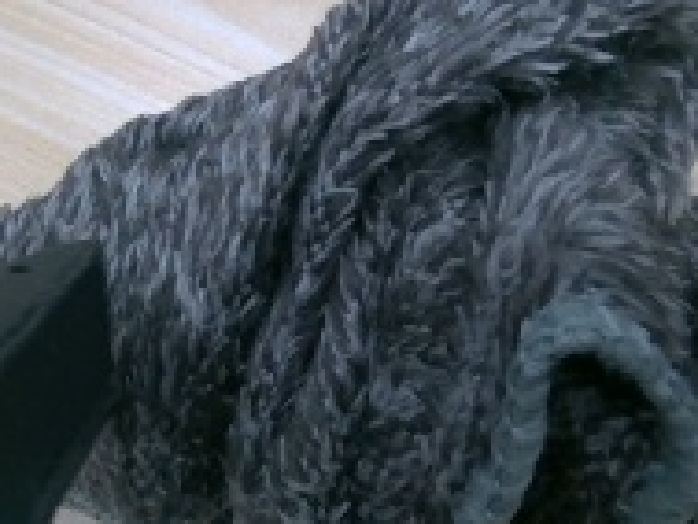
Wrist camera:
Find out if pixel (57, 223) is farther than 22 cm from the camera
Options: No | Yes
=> No
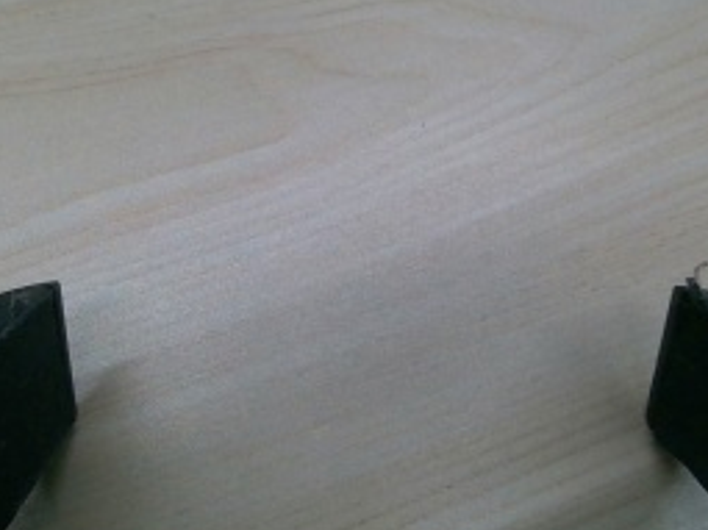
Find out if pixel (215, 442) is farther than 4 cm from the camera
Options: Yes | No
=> Yes
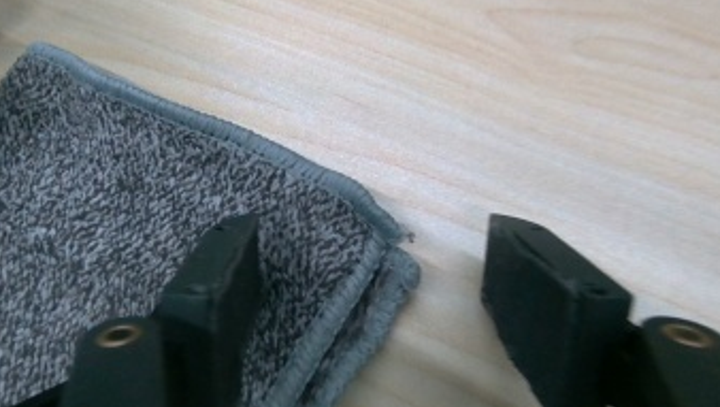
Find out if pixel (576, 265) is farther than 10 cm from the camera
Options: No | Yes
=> No
